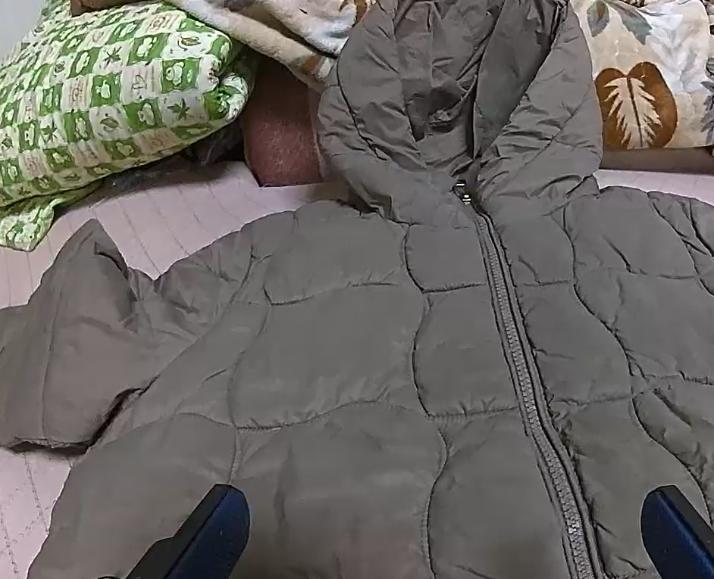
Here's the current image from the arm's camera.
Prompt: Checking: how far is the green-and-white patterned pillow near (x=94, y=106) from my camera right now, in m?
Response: 0.44 meters

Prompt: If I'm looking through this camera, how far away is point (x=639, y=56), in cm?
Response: 44 centimeters

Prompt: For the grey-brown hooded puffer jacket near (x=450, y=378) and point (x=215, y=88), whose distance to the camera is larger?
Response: Point (x=215, y=88)

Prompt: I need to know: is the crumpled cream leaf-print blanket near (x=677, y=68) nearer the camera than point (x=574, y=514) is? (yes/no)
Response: No

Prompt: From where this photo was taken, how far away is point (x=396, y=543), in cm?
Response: 16 centimeters

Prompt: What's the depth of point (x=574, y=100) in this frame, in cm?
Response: 38 centimeters

